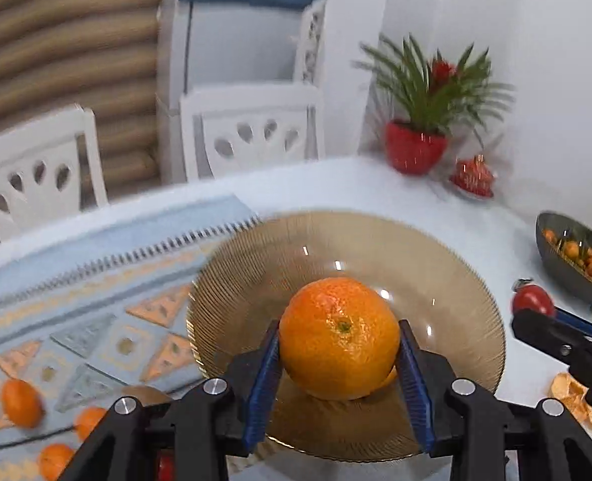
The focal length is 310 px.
Need depth of pixel [292, 23] from the camera. Report lengths in metres. No need to be exact.
around 0.97 m
Need depth of pixel [460, 292] from the camera. Report lengths in metres. No need to be exact.
around 0.28 m
Need depth of pixel [298, 432] from the camera. Report lengths in metres. No need to be exact.
around 0.19 m
Need depth of pixel [223, 20] from the camera. Report lengths in metres. No need to be exact.
around 0.86 m
